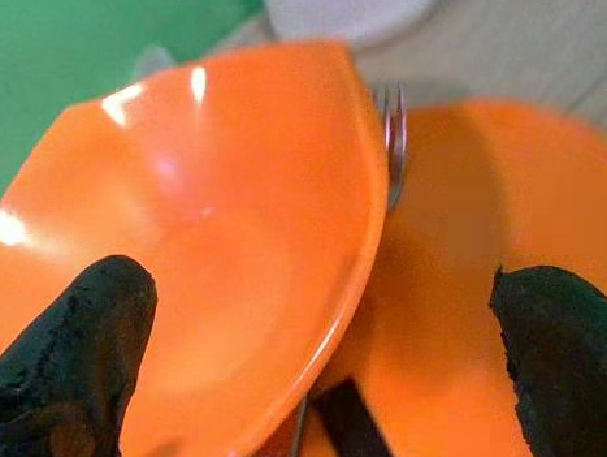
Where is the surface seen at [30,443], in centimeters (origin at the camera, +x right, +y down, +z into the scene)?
(-3.2, 2.5, 6.0)

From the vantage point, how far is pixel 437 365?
0.172m

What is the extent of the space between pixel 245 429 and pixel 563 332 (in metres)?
0.082

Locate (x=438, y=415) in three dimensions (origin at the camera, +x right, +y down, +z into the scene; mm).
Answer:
(42, 58, 164)

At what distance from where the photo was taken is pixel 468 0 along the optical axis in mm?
266

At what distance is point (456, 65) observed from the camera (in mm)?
247

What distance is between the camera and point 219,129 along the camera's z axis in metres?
0.220

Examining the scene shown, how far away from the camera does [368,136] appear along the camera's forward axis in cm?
16.3

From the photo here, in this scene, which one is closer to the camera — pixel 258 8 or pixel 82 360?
pixel 82 360

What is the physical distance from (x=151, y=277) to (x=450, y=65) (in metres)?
0.198

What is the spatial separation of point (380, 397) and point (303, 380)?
6.1cm

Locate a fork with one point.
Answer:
(394,137)

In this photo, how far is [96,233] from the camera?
0.765 feet

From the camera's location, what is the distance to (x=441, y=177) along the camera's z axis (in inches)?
8.06

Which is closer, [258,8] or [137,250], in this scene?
[137,250]

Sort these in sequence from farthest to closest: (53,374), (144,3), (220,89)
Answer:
(144,3) → (220,89) → (53,374)

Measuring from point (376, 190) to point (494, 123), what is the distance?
0.086m

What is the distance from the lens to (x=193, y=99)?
22.0cm
